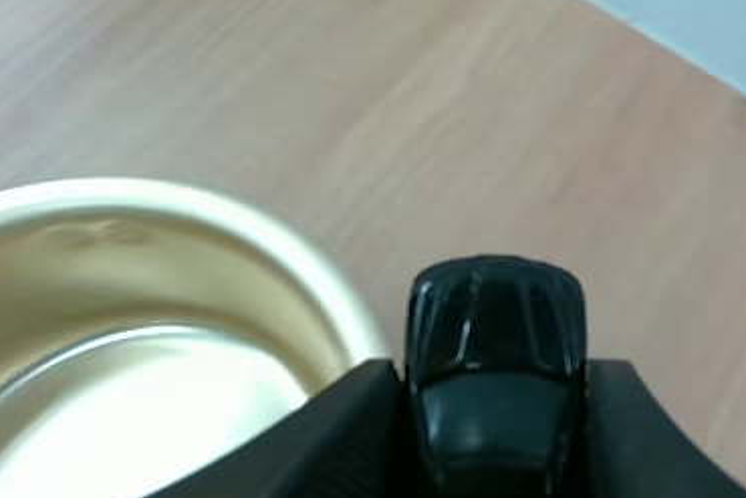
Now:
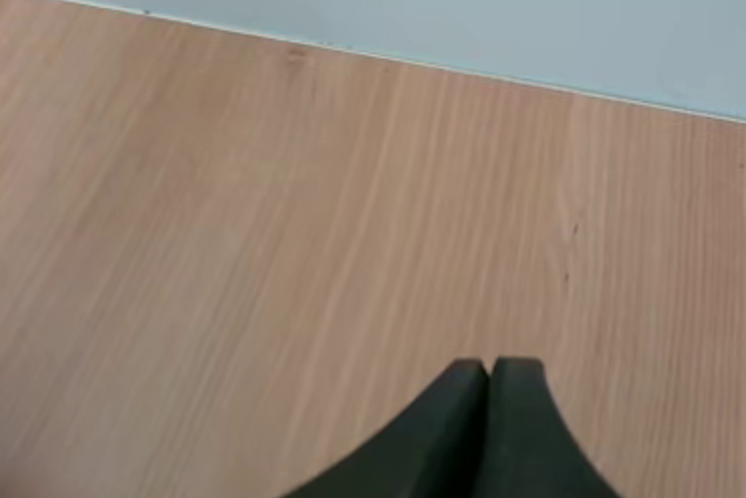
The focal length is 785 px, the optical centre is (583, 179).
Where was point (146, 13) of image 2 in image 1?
[627, 21]
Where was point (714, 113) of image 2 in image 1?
out of view
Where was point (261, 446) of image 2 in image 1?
hidden
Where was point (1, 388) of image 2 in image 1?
hidden
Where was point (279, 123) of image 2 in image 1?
[725, 170]
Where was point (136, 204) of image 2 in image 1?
[595, 200]
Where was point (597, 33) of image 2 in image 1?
out of view
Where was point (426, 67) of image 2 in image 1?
out of view
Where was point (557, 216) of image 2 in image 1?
out of view
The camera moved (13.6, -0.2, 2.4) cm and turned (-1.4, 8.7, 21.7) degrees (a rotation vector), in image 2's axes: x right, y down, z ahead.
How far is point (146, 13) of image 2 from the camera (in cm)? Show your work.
In image 1: (627, 21)
Lens distortion: small
Corrected for the turn = (627, 21) rotated by (1.4, -8.7, -21.7) degrees = (444, 17)
Parallax in x = 444 - 146 = 298 px
Pixels from centre = 444 - 583 = -139 px
Depth = (focal length * move right - pixels from centre * move ahead) / parallax = (785 * 13.6 - (-139) * 2.4) / 298 = (10676 - (-333.6)) / 298 = 11009.6 / 298 = 36.9 cm
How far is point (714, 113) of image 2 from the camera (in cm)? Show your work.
In image 1: out of view, so can't triangulate
Depth by eye ~ 37.3 cm
